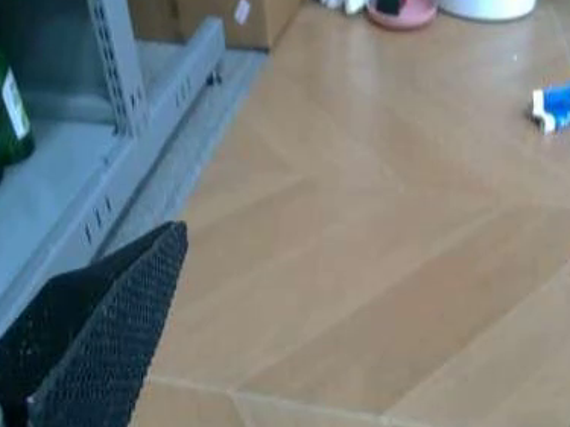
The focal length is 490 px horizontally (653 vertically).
Query: If I'm looking through this camera, how far away is the surface at column 301, row 249?
[A] 82.9cm
[B] 134.1cm
[C] 351.2cm
[D] 217.1cm
Result: [A] 82.9cm
Query: If I'm looking through this camera, how far away is the surface at column 446, row 25?
[A] 141.8cm
[B] 65.1cm
[C] 308.8cm
Result: [A] 141.8cm
Query: If I'm looking through this camera, how far away is the surface at column 508, row 79?
[A] 117.4cm
[B] 205.9cm
Result: [A] 117.4cm
Query: If I'm looking through this camera, how far away is the surface at column 5, row 154?
[A] 86.7cm
[B] 41.0cm
Result: [A] 86.7cm
Query: If I'm looking through this camera, how far away is the surface at column 427, row 20?
[A] 87.7cm
[B] 142.4cm
Result: [B] 142.4cm
Query: If I'm looking through this camera, how far away is the surface at column 475, row 151?
[A] 97.8cm
[B] 205.0cm
Result: [A] 97.8cm
Query: Are the camera and the surface at column 503, row 347 less than 120cm apart?
[A] No
[B] Yes
Result: [B] Yes
